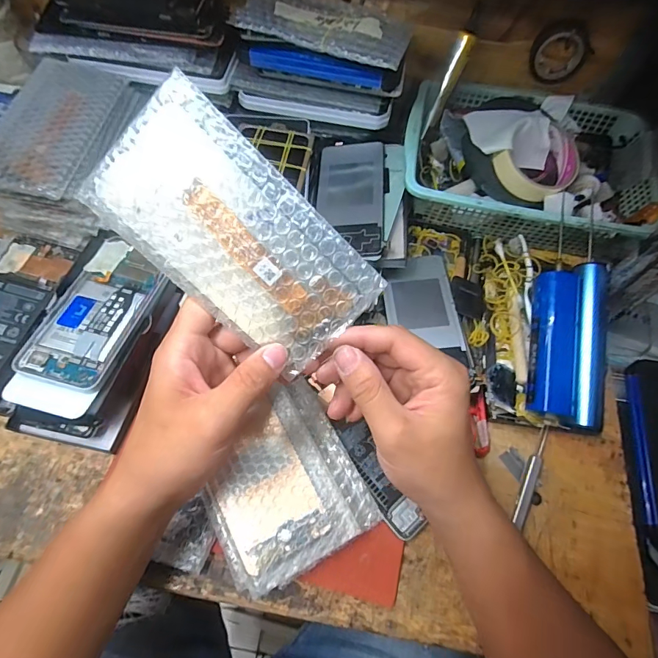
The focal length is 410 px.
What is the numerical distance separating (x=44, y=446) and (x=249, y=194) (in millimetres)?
294

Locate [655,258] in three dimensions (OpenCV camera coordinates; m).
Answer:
(0.262, -0.056, 0.329)

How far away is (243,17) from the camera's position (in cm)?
39.1

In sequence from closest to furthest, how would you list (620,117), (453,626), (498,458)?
(453,626) → (498,458) → (620,117)

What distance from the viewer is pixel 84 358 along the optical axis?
34.3cm

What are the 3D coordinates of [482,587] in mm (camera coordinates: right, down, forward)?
(93, 158, 250)

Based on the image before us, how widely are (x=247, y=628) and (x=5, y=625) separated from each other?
0.762 m

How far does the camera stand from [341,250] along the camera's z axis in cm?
25.2

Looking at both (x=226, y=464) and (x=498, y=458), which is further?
(x=498, y=458)

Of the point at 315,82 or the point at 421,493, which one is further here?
the point at 315,82

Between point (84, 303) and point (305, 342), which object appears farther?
point (84, 303)

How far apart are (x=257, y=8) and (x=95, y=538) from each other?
1.530 feet

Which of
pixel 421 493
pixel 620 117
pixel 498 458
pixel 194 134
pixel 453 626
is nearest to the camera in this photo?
pixel 194 134

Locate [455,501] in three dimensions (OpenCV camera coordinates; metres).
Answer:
(0.077, 0.105, 0.250)

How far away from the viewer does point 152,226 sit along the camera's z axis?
239 millimetres

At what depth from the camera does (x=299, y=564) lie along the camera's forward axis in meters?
0.294

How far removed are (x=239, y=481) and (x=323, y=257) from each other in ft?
0.599

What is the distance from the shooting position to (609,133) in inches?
18.99

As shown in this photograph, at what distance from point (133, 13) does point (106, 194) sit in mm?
325

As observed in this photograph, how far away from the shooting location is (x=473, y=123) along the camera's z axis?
435mm

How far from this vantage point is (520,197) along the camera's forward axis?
1.420ft

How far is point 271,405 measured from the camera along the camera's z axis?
0.336 metres

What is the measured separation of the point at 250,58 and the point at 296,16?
2.31 inches
